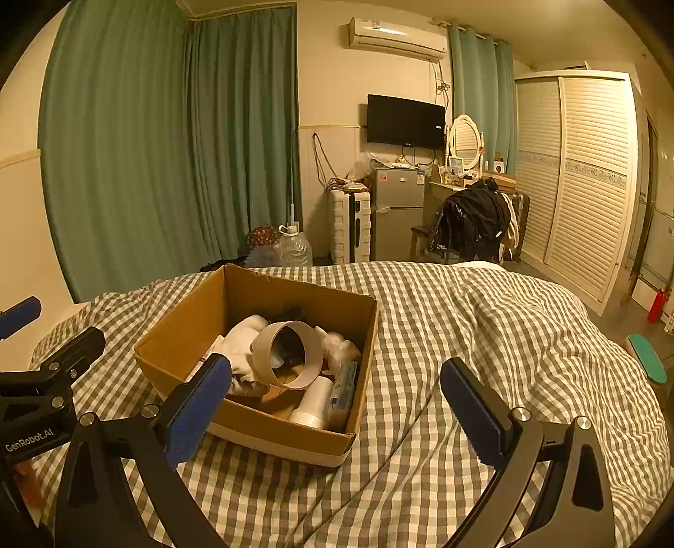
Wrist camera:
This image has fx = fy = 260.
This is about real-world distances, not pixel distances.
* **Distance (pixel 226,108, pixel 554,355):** 2.5 meters
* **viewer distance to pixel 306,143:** 1.9 meters
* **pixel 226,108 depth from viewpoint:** 1.7 meters
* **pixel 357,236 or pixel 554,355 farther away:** pixel 357,236
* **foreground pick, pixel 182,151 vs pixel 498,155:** pixel 182,151
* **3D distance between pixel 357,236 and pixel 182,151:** 1.6 meters
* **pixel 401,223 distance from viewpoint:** 1.9 meters
